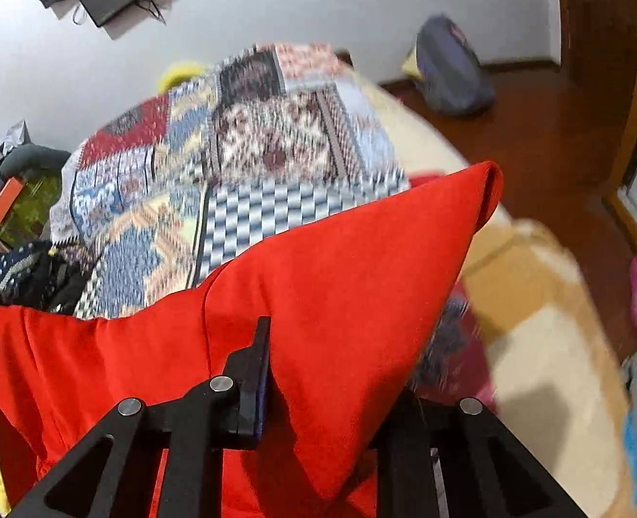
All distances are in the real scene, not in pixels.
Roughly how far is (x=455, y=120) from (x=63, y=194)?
1395 mm

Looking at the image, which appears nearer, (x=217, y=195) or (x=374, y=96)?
(x=217, y=195)

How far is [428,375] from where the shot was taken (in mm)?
186

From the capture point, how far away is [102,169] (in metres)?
0.513

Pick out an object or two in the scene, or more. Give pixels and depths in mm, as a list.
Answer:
- beige blanket (542,320): 177 mm

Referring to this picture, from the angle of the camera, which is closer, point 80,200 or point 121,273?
point 121,273

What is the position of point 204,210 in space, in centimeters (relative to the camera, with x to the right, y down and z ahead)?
(-13.8, -5.9, 34.4)

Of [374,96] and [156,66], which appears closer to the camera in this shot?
[374,96]

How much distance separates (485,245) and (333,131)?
282 mm

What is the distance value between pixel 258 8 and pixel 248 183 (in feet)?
3.658

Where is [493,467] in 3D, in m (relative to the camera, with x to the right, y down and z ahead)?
(0.041, 0.048, 0.047)

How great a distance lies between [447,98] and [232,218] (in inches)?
44.56

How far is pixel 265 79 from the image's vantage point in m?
0.479

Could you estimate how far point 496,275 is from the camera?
0.702ft

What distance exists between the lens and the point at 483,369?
0.174 metres

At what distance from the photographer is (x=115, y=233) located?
361 mm

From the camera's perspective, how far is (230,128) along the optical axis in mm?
431

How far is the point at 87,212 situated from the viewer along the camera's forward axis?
486 millimetres
